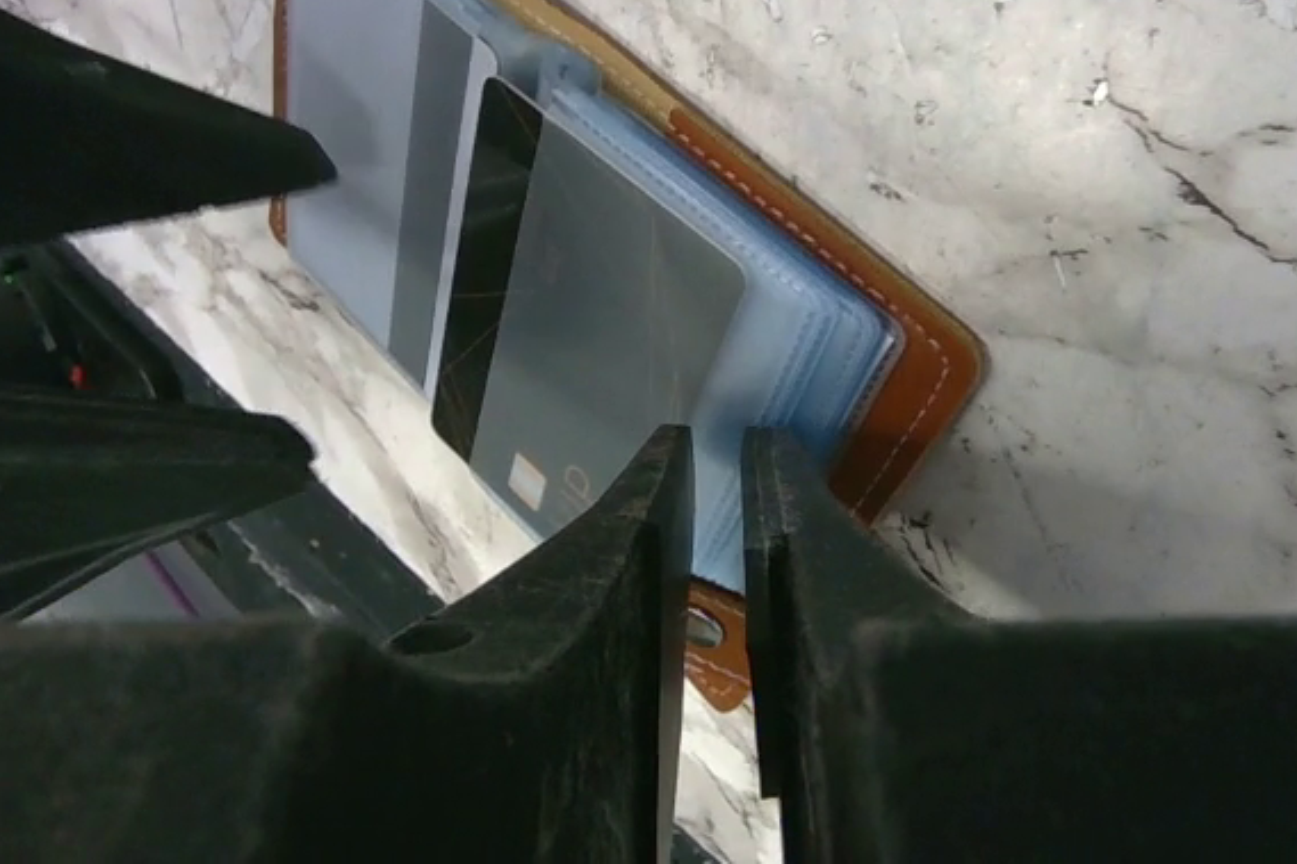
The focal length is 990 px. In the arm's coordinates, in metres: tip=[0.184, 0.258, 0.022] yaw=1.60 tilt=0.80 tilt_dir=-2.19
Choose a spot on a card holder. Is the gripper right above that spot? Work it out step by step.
Card holder: pixel (933, 368)
Where the gripper would land: (777, 411)
Offset right in the image ≈ 0.030 m
Offset up in the image ≈ 0.019 m
Image right, in the arm's axes = (cos(yaw), sin(yaw)) = (cos(1.60), sin(1.60)) = (-0.029, 1.000)
Image up, in the arm's axes = (-sin(yaw), cos(yaw)) = (-1.000, -0.029)
Move = offset right * image right + offset up * image up = 0.030 * (-0.029, 1.000) + 0.019 * (-1.000, -0.029) = (-0.020, 0.029) m
Target = tip + move = (0.184, 0.258) + (-0.020, 0.029) = (0.164, 0.287) m
Distance to move = sqrt((-0.020)^2 + 0.029^2) = 0.035 m
Lined up (within 0.02 m)? 0.035 >= 0.02, so no
